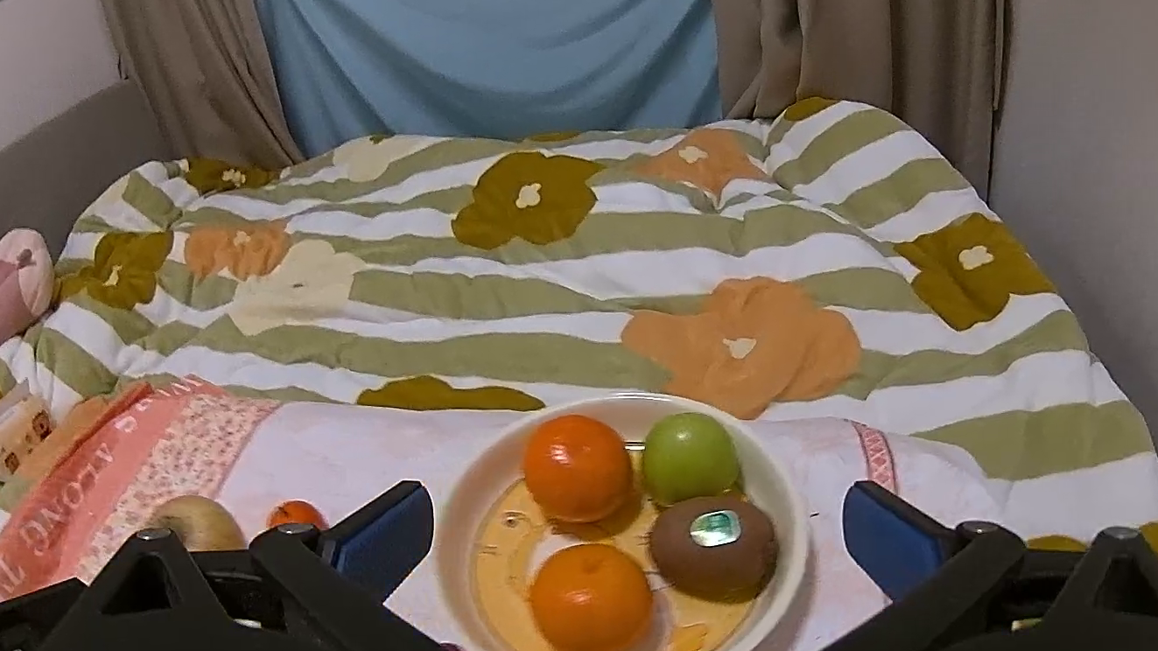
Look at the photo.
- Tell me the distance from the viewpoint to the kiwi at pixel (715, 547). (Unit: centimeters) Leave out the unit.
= 30.1
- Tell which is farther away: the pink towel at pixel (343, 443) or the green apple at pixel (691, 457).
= pink towel
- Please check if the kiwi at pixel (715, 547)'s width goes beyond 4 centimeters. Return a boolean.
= True
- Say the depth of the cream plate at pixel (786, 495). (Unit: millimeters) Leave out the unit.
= 334
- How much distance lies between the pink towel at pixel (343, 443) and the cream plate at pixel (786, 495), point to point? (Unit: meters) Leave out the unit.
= 0.310
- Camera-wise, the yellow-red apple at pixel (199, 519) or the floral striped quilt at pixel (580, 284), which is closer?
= yellow-red apple
